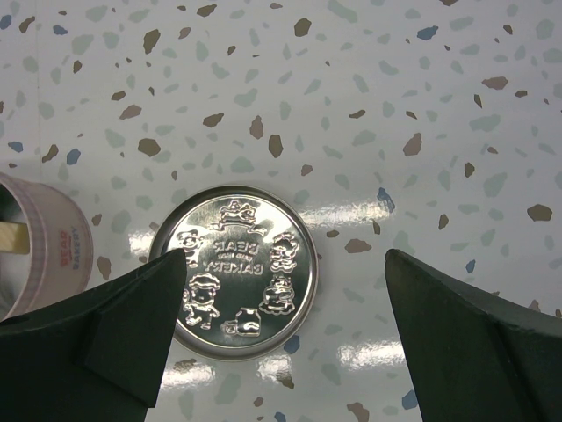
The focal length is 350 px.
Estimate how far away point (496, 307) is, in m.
0.083
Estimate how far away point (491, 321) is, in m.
0.073
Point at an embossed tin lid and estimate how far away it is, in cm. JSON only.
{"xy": [247, 245], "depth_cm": 28.5}
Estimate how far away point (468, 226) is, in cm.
27.8
